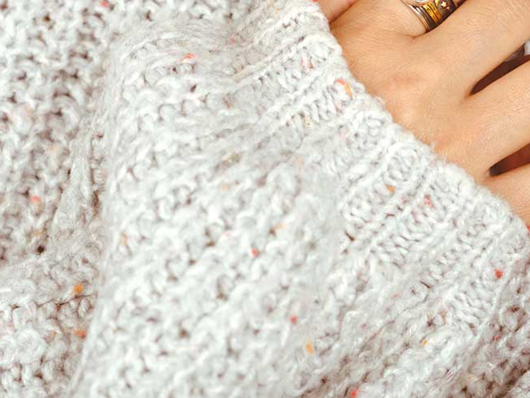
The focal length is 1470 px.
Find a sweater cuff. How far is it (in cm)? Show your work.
Pixel: (381, 160)
Endpoints: (258, 7), (491, 296)
Span in the image = √((491 - 258)² + (296 - 7)²) = 371 px
Real span ≈ 10.9 cm
Depth = focal length × real span / span in the image = 1470 × 10.9 / 371 = 43.2 cm
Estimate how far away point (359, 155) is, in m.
0.429
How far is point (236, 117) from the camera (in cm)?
42.4
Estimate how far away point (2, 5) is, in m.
0.458
